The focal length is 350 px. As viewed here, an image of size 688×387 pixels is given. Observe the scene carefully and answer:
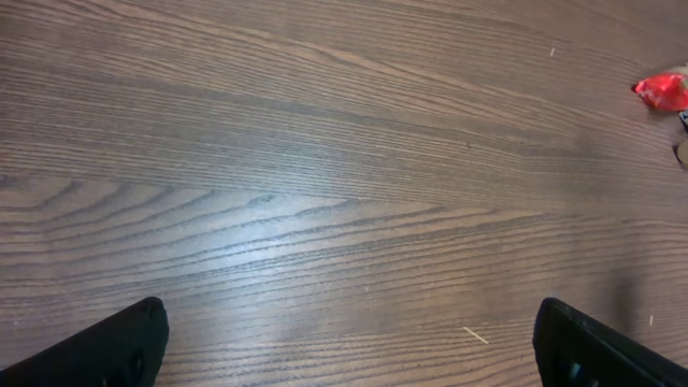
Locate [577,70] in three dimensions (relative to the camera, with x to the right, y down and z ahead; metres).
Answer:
(0.355, -0.190, 0.529)

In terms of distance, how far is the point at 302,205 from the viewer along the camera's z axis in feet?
1.014

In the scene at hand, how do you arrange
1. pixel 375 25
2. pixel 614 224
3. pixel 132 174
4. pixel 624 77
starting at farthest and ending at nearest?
pixel 624 77 > pixel 614 224 > pixel 375 25 > pixel 132 174

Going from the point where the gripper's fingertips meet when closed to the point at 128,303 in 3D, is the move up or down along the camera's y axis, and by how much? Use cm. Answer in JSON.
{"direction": "down", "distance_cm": 4.3}

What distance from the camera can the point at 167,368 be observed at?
0.242 m

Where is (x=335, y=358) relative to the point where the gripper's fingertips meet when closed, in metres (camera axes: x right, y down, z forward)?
(-0.007, 0.102, 0.193)

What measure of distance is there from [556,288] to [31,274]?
1.594ft

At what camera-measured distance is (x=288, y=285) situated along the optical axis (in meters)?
0.288

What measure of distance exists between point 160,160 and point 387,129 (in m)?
0.214

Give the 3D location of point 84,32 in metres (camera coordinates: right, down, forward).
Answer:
(-0.207, -0.128, 0.274)

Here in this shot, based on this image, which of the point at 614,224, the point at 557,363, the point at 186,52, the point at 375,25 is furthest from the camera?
the point at 614,224

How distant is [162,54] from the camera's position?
293mm

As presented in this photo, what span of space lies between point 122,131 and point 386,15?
30.5cm

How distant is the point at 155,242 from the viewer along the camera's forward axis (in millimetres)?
258

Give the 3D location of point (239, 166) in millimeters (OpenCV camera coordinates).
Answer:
(-90, -24, 296)

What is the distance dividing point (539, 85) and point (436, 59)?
0.566ft

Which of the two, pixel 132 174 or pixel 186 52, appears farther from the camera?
pixel 186 52

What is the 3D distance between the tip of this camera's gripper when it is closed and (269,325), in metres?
0.201

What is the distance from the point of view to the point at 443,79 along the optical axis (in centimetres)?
41.5

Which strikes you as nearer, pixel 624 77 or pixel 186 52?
pixel 186 52

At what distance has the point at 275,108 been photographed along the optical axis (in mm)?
322

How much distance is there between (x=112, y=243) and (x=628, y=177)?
25.29 inches

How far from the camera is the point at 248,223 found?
28.8 cm

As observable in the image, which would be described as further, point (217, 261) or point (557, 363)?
point (217, 261)

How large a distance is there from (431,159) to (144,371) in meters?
0.334

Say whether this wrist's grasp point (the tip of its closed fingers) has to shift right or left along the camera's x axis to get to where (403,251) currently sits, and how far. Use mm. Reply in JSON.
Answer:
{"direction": "right", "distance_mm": 57}

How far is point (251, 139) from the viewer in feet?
1.002
